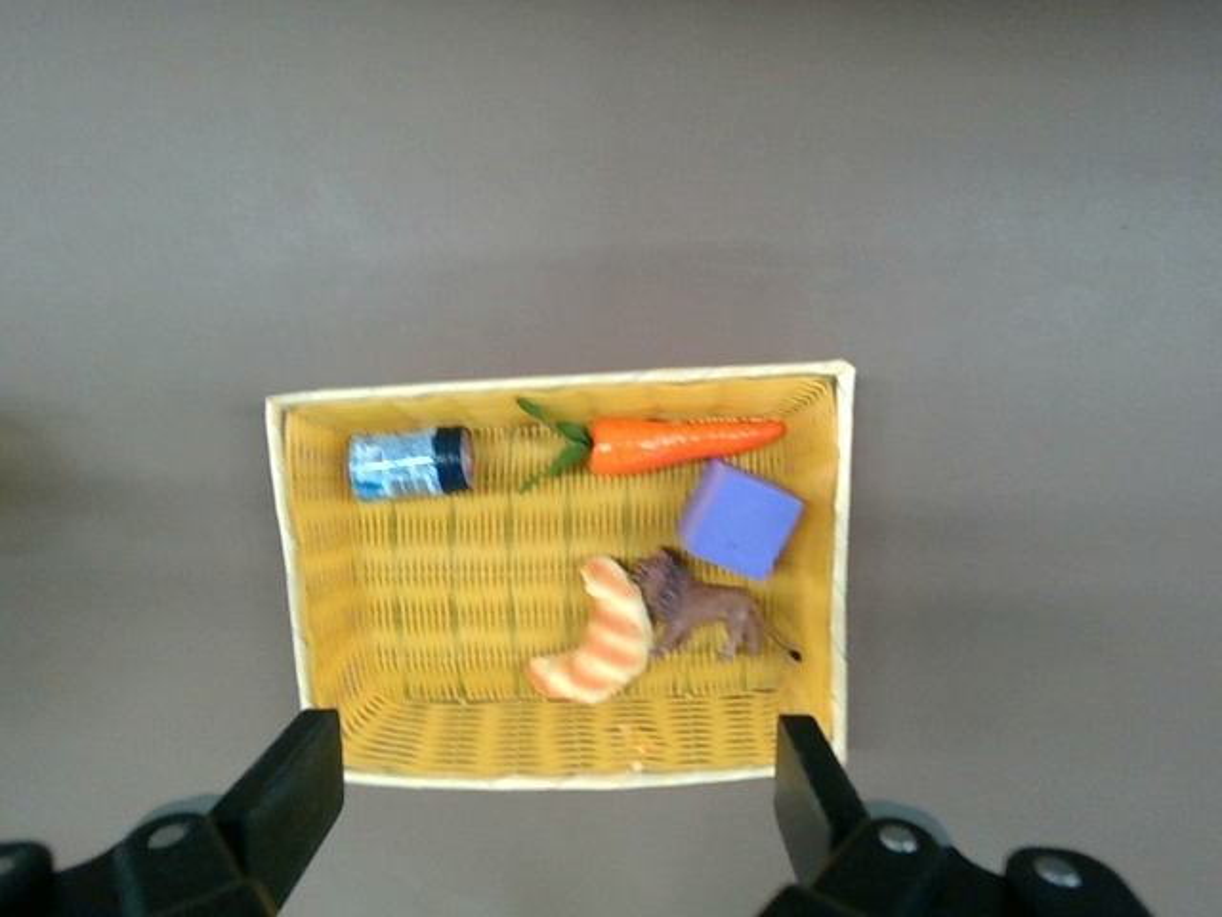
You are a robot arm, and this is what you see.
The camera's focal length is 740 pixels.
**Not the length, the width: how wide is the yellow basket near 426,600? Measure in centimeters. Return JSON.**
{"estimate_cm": 38}

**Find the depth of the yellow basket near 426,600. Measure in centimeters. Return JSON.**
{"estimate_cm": 57}

